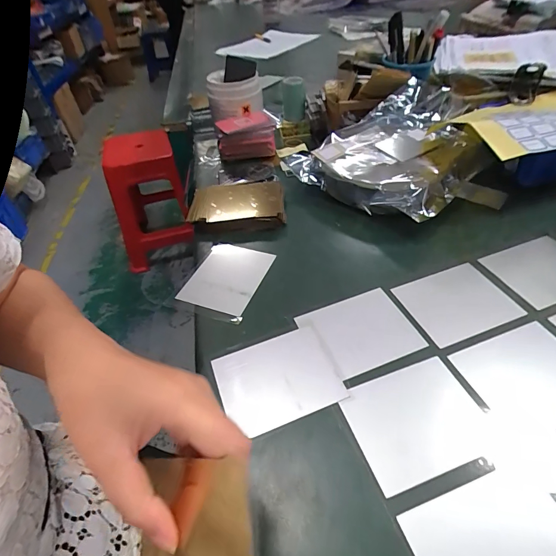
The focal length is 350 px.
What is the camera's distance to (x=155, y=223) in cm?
199.5

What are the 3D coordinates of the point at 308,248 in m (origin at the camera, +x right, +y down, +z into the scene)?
(0.037, -0.036, 0.422)

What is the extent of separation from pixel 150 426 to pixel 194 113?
68.1 centimetres

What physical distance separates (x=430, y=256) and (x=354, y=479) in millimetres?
258

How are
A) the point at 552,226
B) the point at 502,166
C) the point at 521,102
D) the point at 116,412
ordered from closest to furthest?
the point at 116,412 < the point at 552,226 < the point at 502,166 < the point at 521,102

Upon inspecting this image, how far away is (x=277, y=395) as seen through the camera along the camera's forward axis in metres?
0.291

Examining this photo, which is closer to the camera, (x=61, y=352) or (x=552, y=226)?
(x=61, y=352)

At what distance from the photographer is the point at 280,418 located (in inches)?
11.04

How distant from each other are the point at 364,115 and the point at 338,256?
0.297 m

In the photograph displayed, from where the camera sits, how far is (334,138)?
1.710 ft

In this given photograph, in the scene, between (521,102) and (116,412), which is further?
(521,102)

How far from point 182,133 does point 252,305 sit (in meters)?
0.476

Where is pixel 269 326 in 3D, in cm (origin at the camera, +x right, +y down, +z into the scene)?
(-0.8, 4.8, 34.6)

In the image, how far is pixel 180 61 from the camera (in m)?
1.026

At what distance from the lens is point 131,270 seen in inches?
58.63

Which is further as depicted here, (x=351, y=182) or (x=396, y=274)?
(x=351, y=182)

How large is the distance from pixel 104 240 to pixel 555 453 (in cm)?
175.8

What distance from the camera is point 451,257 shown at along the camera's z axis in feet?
1.285

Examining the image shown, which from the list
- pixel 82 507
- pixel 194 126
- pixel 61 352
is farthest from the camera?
pixel 194 126

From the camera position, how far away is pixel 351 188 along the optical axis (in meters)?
0.462

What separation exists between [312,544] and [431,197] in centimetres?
38.3

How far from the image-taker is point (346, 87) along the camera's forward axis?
65.3 cm

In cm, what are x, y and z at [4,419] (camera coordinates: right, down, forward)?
(-16.9, 8.7, 21.5)
